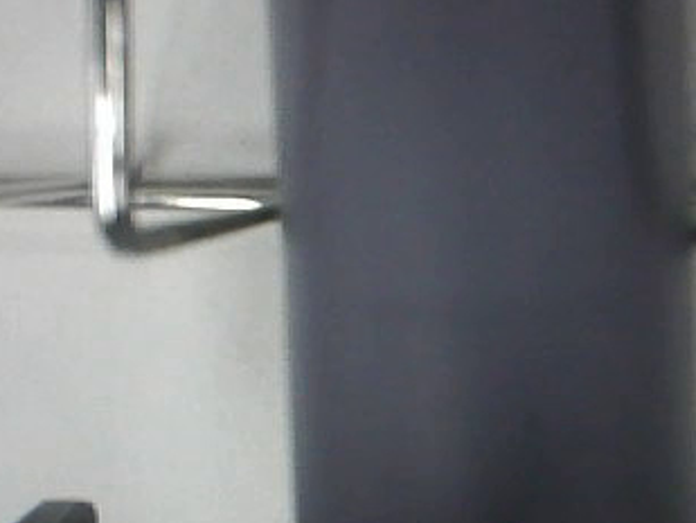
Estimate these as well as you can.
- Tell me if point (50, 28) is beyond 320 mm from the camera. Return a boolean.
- false
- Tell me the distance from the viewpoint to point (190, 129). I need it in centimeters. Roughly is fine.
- 17 cm
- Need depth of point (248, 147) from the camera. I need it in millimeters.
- 169 mm
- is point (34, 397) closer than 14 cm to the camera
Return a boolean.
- false
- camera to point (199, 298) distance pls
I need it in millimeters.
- 174 mm
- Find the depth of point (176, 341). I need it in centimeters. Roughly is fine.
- 18 cm
